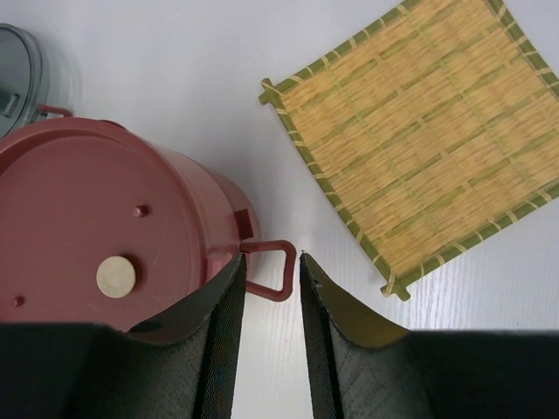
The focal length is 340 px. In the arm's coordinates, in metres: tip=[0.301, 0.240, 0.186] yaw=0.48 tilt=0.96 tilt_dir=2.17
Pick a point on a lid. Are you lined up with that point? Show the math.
Lid: at (101, 244)
Spot straight below the gripper: (305, 248)
Offset right in the picture ≈ -0.093 m
Offset up in the picture ≈ 0.006 m
Picture right, in the arm's axes = (cos(yaw), sin(yaw)) = (cos(0.48), sin(0.48)) = (0.887, 0.462)
Picture up, in the arm's axes = (-sin(yaw), cos(yaw)) = (-0.462, 0.887)
Move = offset right · picture right + offset up · picture up = -0.093 · (0.887, 0.462) + 0.006 · (-0.462, 0.887) = (-0.085, -0.038) m
Goal = tip + move = (0.301, 0.240) + (-0.085, -0.038) = (0.216, 0.202) m
Length of the move = √((-0.085)² + (-0.038)²) = 0.093 m
Lined up (within 0.02 m)? 0.093 ≥ 0.02, so no
